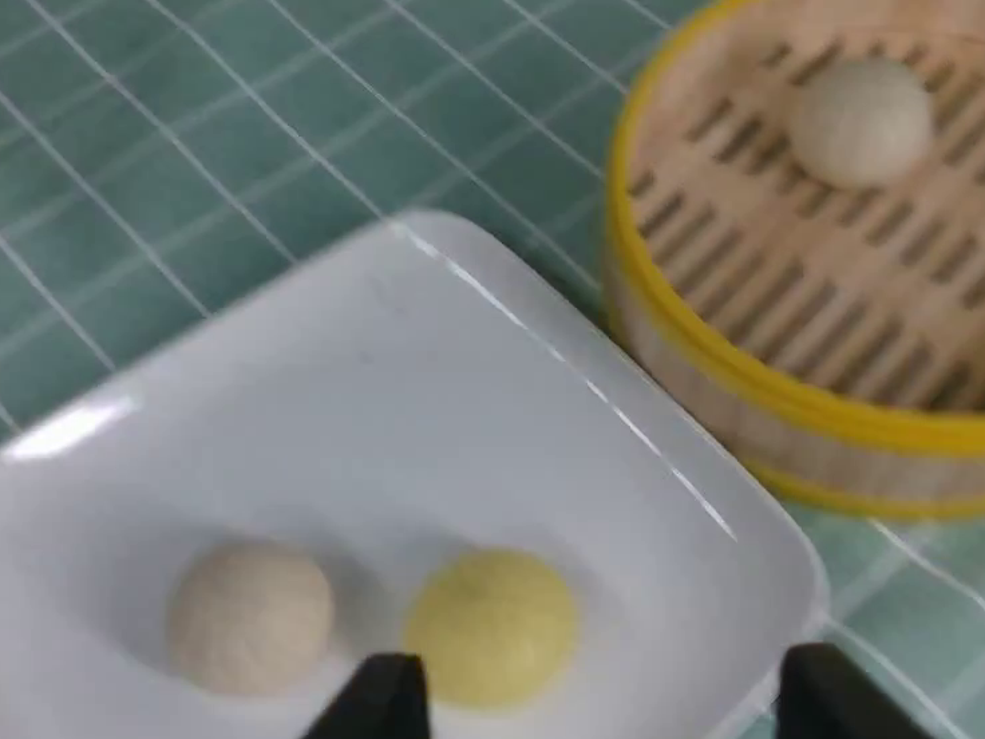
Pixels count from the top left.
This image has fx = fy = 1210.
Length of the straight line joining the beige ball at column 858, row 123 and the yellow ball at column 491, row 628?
233 mm
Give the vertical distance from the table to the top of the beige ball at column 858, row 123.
63 mm
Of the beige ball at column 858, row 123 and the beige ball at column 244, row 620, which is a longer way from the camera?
the beige ball at column 858, row 123
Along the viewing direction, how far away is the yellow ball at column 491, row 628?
361 mm
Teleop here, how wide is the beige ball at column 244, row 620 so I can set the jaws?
50 mm
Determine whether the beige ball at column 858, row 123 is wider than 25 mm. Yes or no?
yes
